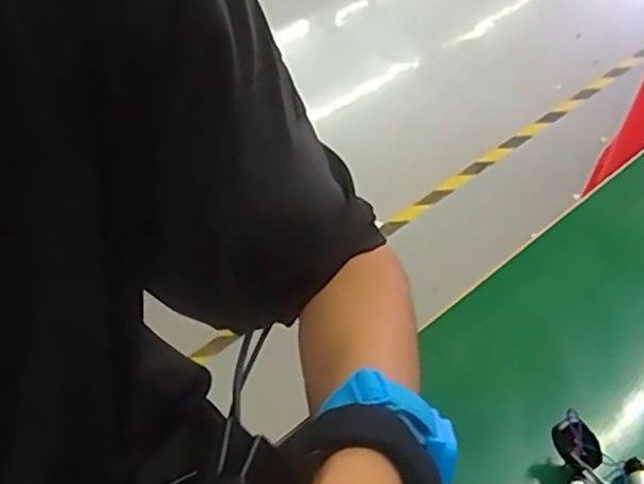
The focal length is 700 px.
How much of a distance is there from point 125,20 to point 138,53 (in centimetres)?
1.2

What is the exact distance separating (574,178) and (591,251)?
4.570 feet

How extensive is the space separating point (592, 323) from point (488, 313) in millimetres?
63

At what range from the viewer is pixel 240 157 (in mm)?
300

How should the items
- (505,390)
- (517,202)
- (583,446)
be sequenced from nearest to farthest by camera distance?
1. (583,446)
2. (505,390)
3. (517,202)

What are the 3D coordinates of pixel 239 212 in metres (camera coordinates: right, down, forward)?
(-0.037, -0.013, 0.316)

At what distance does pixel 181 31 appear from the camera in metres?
0.26

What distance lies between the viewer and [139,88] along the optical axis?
0.849 feet

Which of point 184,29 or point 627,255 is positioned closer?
point 184,29

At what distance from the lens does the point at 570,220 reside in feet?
1.64

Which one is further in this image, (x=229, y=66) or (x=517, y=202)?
(x=517, y=202)

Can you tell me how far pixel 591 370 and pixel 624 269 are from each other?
9.7cm

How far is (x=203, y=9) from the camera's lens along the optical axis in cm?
26.2

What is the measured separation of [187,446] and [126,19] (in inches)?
11.64

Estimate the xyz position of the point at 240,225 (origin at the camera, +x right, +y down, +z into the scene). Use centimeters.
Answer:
(-3.7, -0.6, 32.0)

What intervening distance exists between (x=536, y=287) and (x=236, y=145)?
246mm

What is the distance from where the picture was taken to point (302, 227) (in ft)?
1.14

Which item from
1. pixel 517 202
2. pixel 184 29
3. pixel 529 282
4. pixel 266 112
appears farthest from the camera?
pixel 517 202

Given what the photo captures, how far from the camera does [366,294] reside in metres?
0.36

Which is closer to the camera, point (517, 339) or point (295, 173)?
point (295, 173)

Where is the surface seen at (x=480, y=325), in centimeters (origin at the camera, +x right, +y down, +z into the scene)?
(9.9, 5.3, 43.5)

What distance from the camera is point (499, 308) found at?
442 mm

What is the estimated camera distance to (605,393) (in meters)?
0.39
